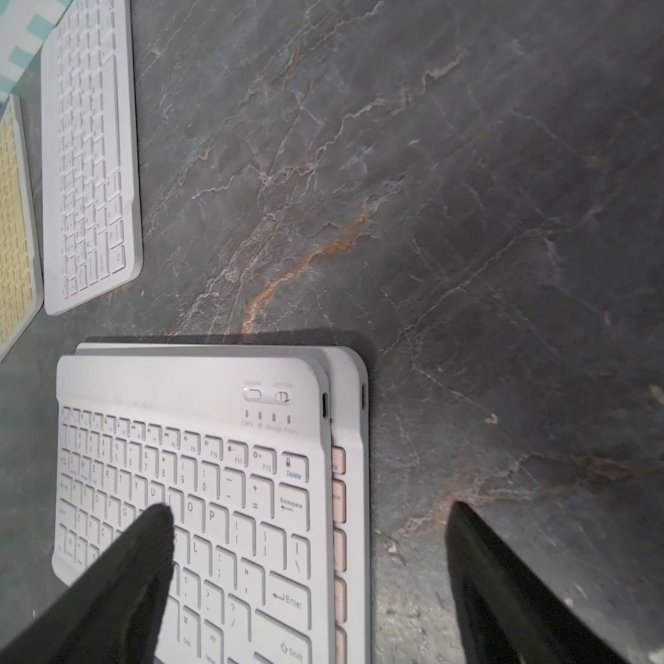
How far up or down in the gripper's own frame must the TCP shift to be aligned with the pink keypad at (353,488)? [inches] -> 1.2 in down.
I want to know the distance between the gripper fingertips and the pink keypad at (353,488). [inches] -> 2.1 in.
